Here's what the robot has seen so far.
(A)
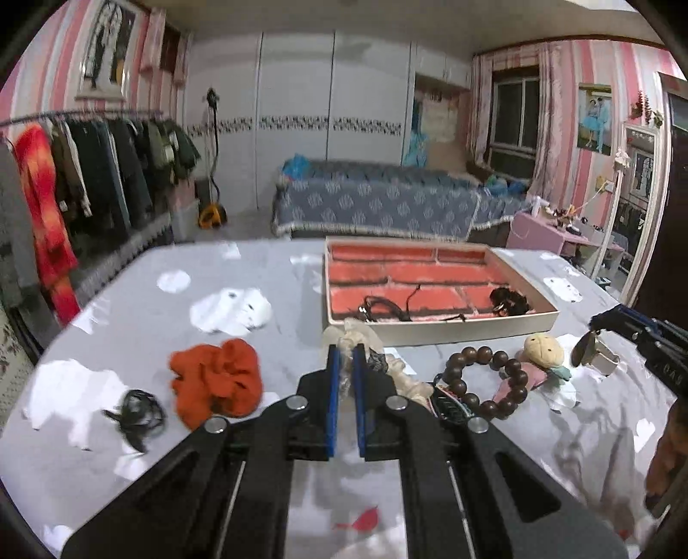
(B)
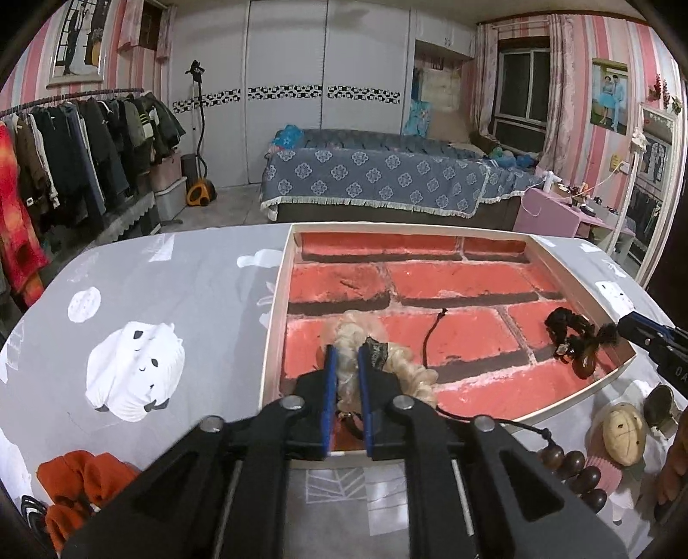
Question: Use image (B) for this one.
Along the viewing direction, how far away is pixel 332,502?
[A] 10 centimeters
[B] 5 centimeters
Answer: [A]

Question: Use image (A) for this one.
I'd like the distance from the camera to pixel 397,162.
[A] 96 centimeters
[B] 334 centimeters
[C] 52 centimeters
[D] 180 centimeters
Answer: [B]

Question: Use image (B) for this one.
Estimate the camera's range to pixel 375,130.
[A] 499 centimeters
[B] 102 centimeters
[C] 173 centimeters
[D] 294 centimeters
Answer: [D]

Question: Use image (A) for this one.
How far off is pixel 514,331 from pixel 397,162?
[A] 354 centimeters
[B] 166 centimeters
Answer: [A]

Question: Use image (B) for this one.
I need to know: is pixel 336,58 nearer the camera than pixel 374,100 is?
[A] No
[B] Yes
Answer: [B]

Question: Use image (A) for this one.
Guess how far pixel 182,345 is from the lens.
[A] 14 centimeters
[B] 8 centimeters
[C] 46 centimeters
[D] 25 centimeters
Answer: [D]

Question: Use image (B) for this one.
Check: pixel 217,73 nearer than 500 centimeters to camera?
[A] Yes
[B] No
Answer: [A]

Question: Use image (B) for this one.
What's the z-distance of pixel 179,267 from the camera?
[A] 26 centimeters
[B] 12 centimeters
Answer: [A]

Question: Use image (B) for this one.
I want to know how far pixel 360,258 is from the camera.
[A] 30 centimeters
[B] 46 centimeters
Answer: [A]

